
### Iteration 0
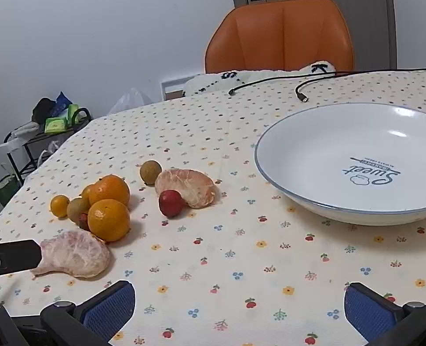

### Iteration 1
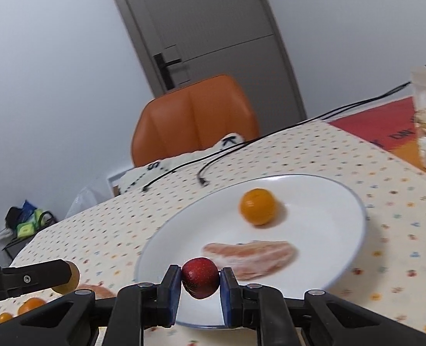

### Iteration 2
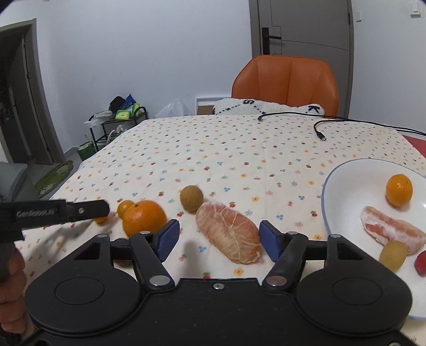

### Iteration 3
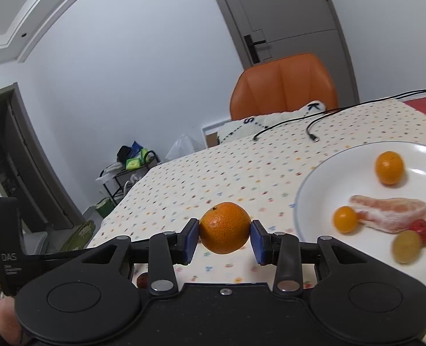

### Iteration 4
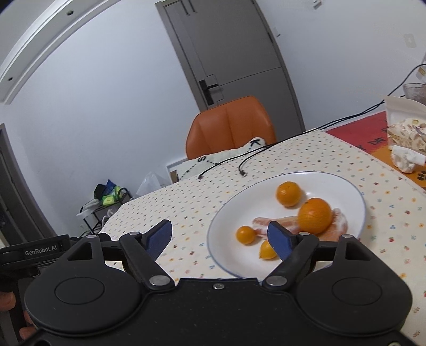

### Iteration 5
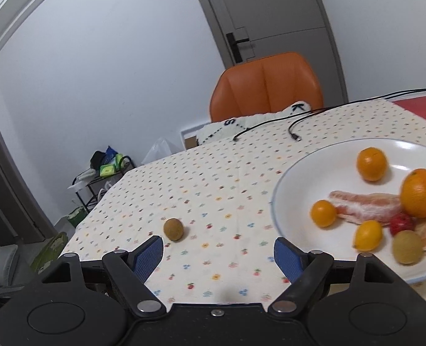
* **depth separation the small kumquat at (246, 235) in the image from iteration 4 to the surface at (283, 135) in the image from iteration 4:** 1.533m.
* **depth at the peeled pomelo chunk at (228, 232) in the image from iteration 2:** 0.162m.
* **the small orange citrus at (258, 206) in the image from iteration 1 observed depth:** 0.288m.
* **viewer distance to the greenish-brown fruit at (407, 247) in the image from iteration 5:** 0.115m.
